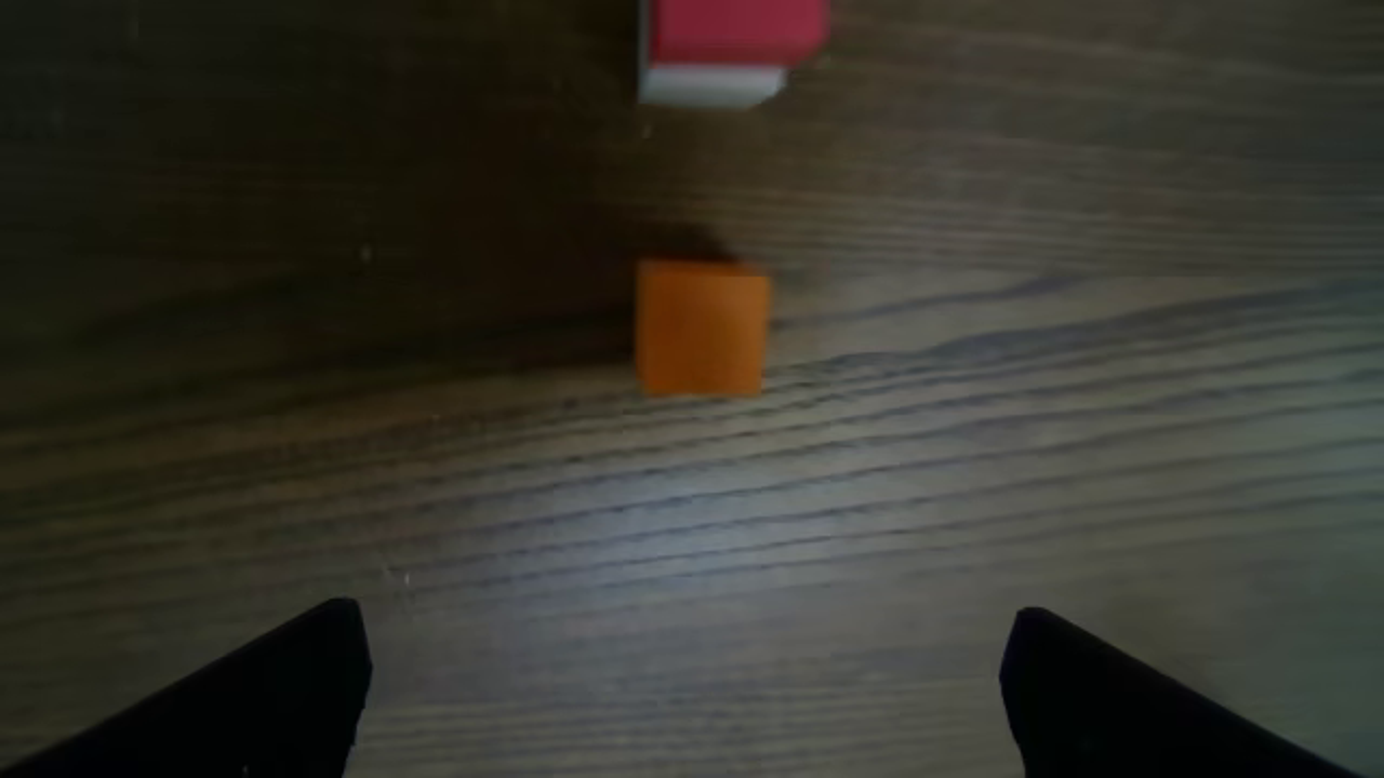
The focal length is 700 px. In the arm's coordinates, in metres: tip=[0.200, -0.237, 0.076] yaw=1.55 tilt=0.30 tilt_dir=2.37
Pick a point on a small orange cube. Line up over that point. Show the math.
Small orange cube: pixel (703, 331)
Where the gripper would land: (630, 452)
Gap right in the image ≈ 0.013 m
Gap up in the image ≈ 0.035 m
Image right, in the arm's axes = (cos(yaw), sin(yaw)) = (cos(1.55), sin(1.55)) = (0.021, 1.000)
Image up, in the arm's axes = (-sin(yaw), cos(yaw)) = (-1.000, 0.021)
Move = gap right × image right + gap up × image up = 0.013 × (0.021, 1.000) + 0.035 × (-1.000, 0.021) = (-0.035, 0.014) m
New position = tip + move = (0.200, -0.237) + (-0.035, 0.014) = (0.165, -0.223) m
Length of the move = √((-0.035)² + 0.014²) = 0.038 m
Lined up already (within 0.02 m)? 0.038 ≥ 0.02, so no
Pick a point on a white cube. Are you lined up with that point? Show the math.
White cube: pixel (710, 89)
Where the gripper would land: (630, 452)
Gap right in the image ≈ 0.015 m
Gap up in the image ≈ 0.083 m
Image right, in the arm's axes = (cos(yaw), sin(yaw)) = (cos(1.55), sin(1.55)) = (0.021, 1.000)
Image up, in the arm's axes = (-sin(yaw), cos(yaw)) = (-1.000, 0.021)
Move = gap right × image right + gap up × image up = 0.015 × (0.021, 1.000) + 0.083 × (-1.000, 0.021) = (-0.083, 0.017) m
New position = tip + move = (0.200, -0.237) + (-0.083, 0.017) = (0.117, -0.220) m
Length of the move = √((-0.083)² + 0.017²) = 0.085 m
Lined up (within 0.02 m)? 0.085 ≥ 0.02, so no
